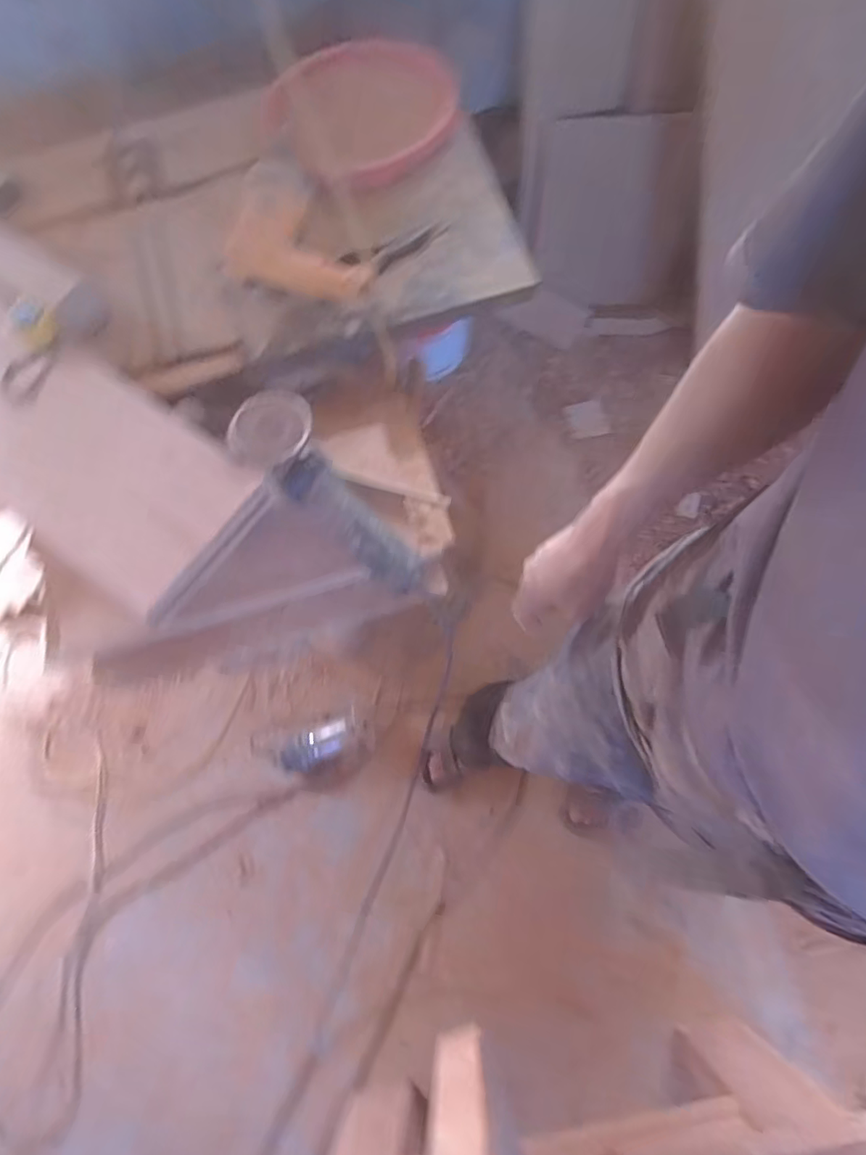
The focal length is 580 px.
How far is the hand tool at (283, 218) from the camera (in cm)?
78.1
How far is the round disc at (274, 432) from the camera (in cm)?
68.6
